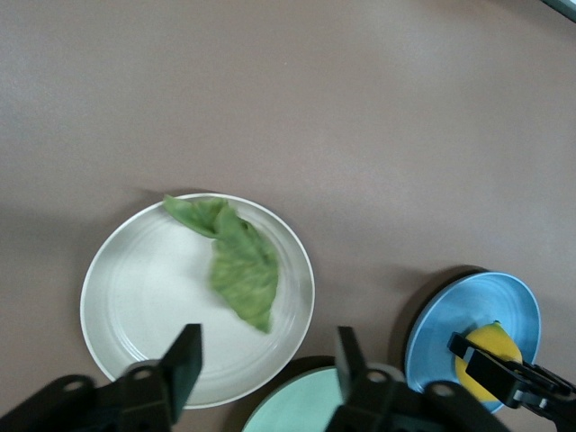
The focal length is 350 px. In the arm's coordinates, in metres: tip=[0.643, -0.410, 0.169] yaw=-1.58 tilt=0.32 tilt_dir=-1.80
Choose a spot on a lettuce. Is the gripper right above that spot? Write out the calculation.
Lettuce: at (238, 265)
Going straight down, the gripper lands at: (227, 267)
Gap right in the picture: about 0.010 m
Gap up in the picture: about 0.001 m
Picture right, in the arm's axes = (cos(yaw), sin(yaw)) = (cos(-1.58), sin(-1.58)) = (-0.009, -1.000)
Picture up, in the arm's axes = (-sin(yaw), cos(yaw)) = (1.000, -0.009)
Move = gap right * picture right + gap up * picture up = 0.010 * (-0.009, -1.000) + 0.001 * (1.000, -0.009) = (0.001, -0.010) m
New position = tip + move = (0.643, -0.410) + (0.001, -0.010) = (0.644, -0.420) m
Distance to move = sqrt(0.001^2 + (-0.010)^2) = 0.010 m
Lined up (within 0.02 m)? 0.010 < 0.02, so yes
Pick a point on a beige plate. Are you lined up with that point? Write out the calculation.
Beige plate: at (136, 307)
Going straight down, the gripper lands at: (227, 267)
Gap right in the picture: about -0.078 m
Gap up in the picture: about -0.033 m
Picture right, in the arm's axes = (cos(yaw), sin(yaw)) = (cos(-1.58), sin(-1.58)) = (-0.009, -1.000)
Picture up, in the arm's axes = (-sin(yaw), cos(yaw)) = (1.000, -0.009)
Move = gap right * picture right + gap up * picture up = -0.078 * (-0.009, -1.000) + (-0.033) * (1.000, -0.009) = (-0.032, 0.078) m
New position = tip + move = (0.643, -0.410) + (-0.032, 0.078) = (0.611, -0.332) m
Distance to move = sqrt((-0.032)^2 + 0.078^2) = 0.084 m
Lined up (within 0.02 m)? 0.084 >= 0.02, so no
